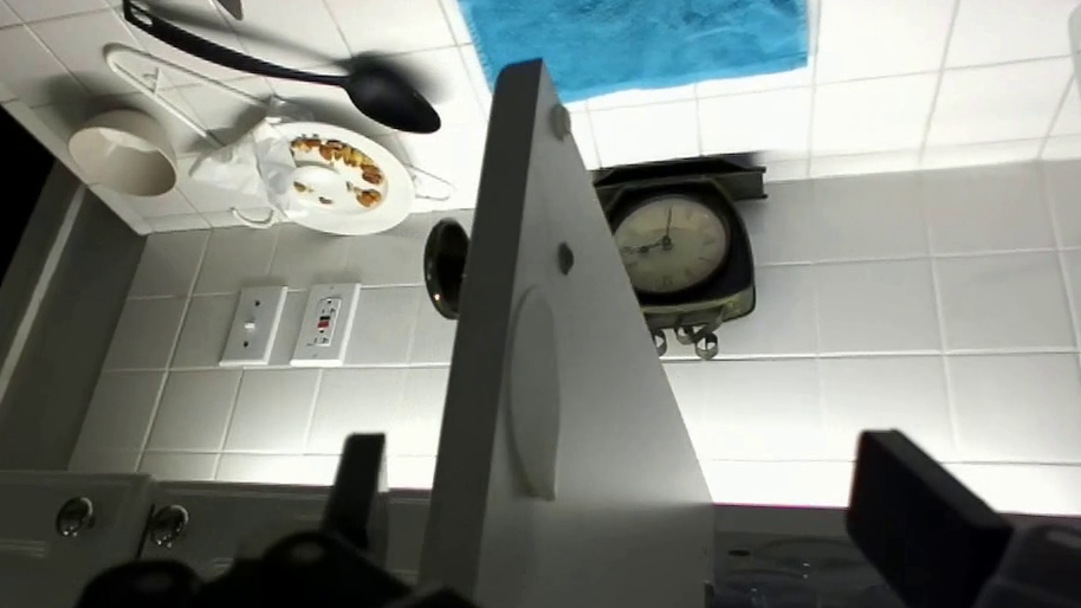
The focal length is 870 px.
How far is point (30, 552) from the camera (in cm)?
68.7
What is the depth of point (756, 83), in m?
0.864
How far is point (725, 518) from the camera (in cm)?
56.7
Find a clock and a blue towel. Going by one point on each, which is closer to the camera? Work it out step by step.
Clock: at (673, 240), depth: about 93.8 cm
Blue towel: at (647, 4), depth: about 78.6 cm
Depths: 78.6 < 93.8
Closer to the camera: blue towel
